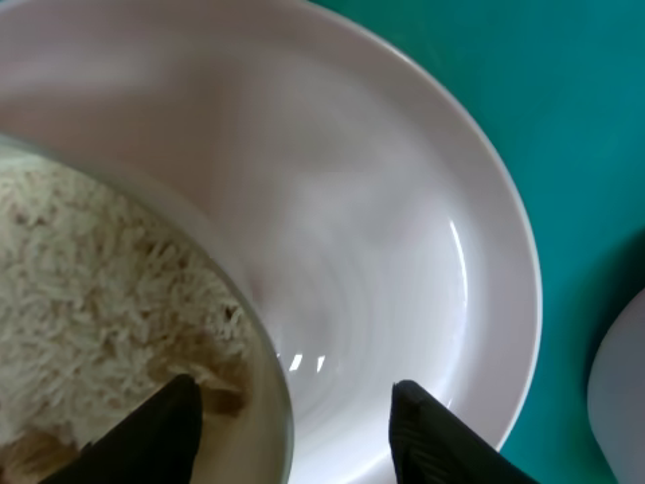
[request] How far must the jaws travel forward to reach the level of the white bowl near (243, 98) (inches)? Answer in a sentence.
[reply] Along the tool axis, the white bowl near (243, 98) sits beyond the tool tip by 1.6 inches.
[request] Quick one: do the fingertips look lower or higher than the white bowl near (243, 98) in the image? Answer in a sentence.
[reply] In the image, the fingertips appear lower than the white bowl near (243, 98).
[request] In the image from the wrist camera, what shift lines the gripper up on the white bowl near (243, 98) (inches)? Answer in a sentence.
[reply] In the plane at right angles to the fingers, the tool must move to align with the white bowl near (243, 98) by 0.5 inches to the left and 2.2 inches up.
